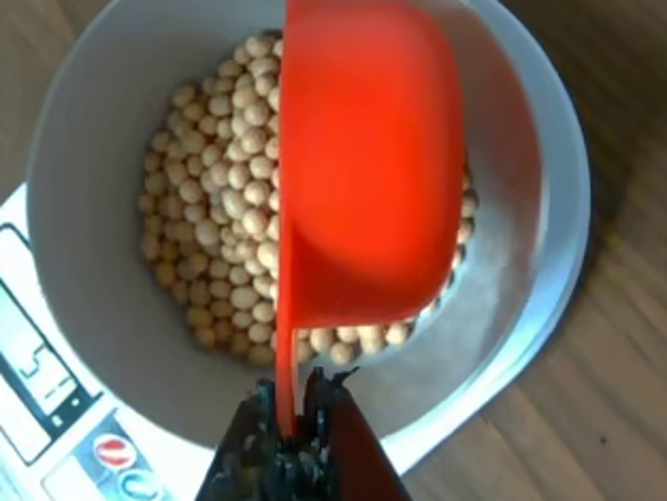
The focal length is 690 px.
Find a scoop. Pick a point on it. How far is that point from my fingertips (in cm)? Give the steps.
Where the fingertips would meet: at (275, 455), depth ≈ 9.5 cm
Scoop: at (371, 171), depth ≈ 10.6 cm
Forward = object depth − fingertip depth = 10.6 − 9.5 = 1.1 cm
Right of the fingertips ≈ 1.5 cm
Down from the fingertips ≈ -3.9 cm
Total distance = √(forward² + right² + down²) = √(1.1² + 1.5² + (-3.9)²) = 4.3 cm
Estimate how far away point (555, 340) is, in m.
0.215
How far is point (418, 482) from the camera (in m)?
0.222
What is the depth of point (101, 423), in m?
0.228
